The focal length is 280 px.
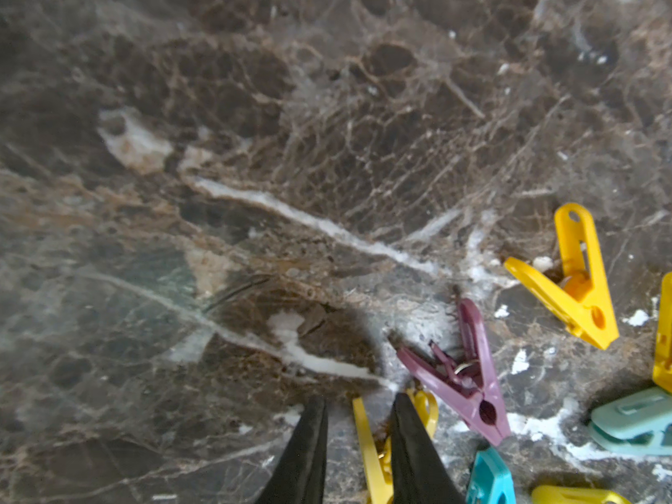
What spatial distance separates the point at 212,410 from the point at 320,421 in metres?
0.039

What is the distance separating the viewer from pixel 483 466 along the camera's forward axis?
4.46 inches

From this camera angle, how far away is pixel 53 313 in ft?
0.274

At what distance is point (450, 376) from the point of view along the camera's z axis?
0.328 ft

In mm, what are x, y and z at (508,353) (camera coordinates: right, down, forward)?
(71, 39, 110)

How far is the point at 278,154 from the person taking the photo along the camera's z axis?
0.273 feet

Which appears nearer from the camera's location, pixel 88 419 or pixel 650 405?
pixel 88 419

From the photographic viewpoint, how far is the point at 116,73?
7.4cm

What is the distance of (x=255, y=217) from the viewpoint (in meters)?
0.086

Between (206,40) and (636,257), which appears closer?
(206,40)

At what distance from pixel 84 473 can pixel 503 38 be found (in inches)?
7.23

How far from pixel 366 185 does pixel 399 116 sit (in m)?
0.022

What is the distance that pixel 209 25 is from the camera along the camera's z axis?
2.95 inches

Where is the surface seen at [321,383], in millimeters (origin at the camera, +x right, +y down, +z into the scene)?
(-5, 43, 100)

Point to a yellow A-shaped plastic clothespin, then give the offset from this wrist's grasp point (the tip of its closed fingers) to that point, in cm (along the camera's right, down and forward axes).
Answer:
(369,453), offset (0.4, 1.5, 0.2)

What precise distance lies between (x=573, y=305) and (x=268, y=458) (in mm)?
121

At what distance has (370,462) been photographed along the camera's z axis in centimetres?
9.7
